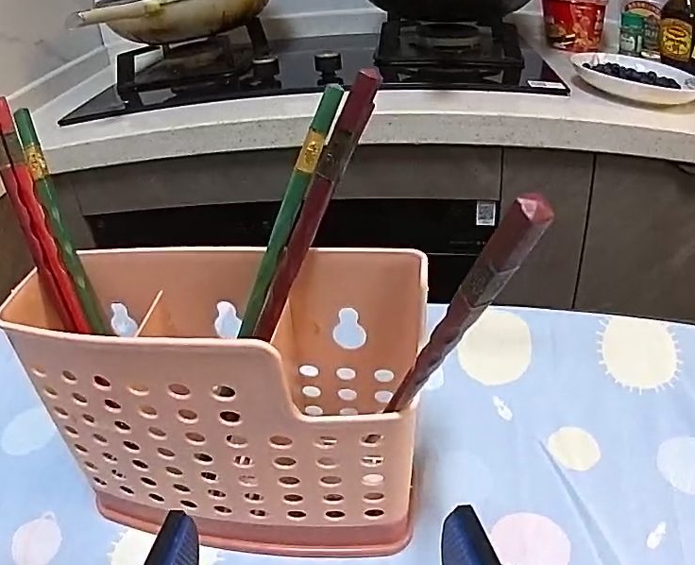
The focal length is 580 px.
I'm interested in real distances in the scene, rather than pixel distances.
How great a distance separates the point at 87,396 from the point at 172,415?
43 millimetres

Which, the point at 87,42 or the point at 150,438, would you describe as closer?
the point at 150,438

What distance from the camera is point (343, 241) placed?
0.804 m

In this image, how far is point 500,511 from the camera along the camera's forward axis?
0.296 m

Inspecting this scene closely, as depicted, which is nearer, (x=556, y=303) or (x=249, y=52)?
(x=556, y=303)

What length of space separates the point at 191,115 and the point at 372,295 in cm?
58.6

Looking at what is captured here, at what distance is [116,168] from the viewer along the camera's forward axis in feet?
2.505

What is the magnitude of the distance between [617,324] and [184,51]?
0.859 meters

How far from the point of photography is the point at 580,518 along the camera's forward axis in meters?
0.287

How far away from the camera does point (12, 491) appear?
0.317m

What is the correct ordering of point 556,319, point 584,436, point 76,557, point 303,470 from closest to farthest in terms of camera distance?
point 303,470 < point 76,557 < point 584,436 < point 556,319

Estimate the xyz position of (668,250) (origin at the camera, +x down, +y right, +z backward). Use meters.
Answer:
(-0.059, 0.445, -0.730)

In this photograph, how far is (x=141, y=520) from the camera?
0.296 m

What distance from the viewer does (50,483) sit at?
12.73 inches

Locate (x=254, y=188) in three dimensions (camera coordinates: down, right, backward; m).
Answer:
(-0.127, -0.122, -0.767)

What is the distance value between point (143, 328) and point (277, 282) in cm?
6.9

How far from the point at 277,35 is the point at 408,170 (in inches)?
24.80

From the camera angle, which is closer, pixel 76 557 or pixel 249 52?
pixel 76 557

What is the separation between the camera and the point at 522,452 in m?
0.329

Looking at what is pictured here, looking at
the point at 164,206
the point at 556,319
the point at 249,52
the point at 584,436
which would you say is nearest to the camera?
the point at 584,436

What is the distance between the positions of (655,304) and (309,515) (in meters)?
0.706

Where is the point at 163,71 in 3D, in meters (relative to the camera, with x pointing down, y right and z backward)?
(-0.376, -0.309, -0.938)

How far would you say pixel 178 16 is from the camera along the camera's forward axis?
0.829 meters
